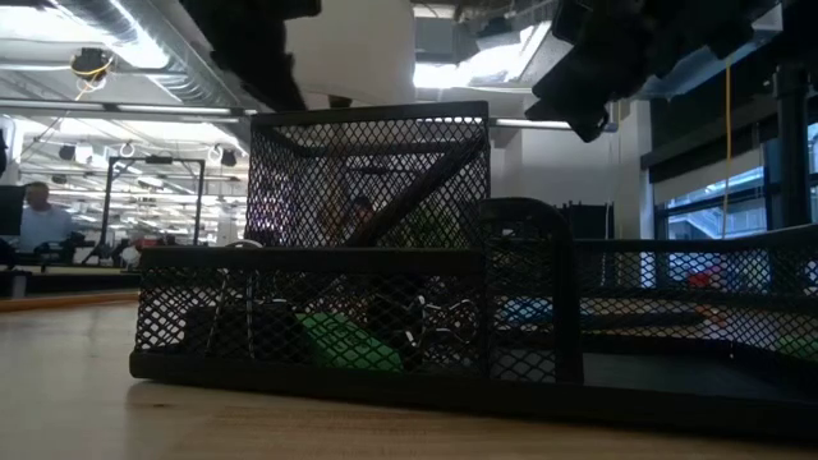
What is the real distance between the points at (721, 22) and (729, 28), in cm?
1.9
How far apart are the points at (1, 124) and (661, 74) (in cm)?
63.3
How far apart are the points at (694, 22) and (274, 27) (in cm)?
35.5
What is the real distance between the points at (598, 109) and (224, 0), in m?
0.321
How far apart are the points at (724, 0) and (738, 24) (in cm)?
2.9
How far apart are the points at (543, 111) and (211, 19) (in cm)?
27.7
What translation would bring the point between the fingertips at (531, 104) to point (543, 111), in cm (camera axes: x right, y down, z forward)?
1.6, 0.3, 1.5
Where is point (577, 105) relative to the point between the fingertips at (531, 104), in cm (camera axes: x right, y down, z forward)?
4.9, -0.5, 2.1
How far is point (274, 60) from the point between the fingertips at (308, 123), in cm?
5.9
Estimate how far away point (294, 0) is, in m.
0.369
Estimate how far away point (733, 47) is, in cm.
38.9
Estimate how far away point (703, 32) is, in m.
0.367
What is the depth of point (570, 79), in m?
0.342
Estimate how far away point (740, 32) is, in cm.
37.7
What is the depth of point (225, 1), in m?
0.278
